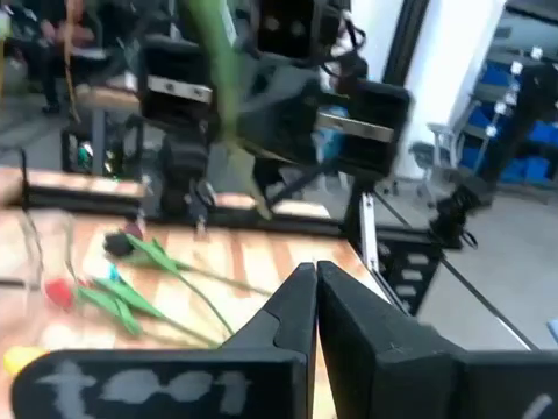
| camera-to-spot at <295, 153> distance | 25 cm |
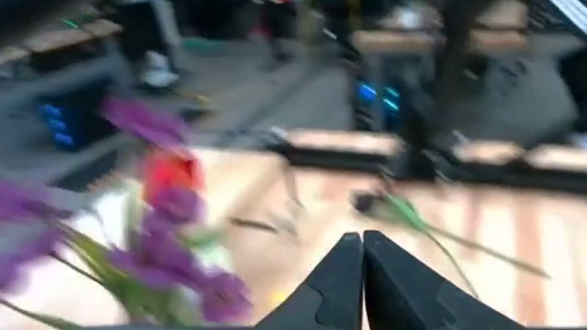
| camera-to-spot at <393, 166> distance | 80 cm |
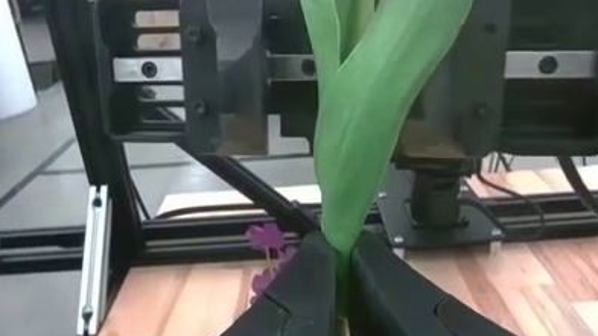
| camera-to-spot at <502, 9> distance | 15 cm |
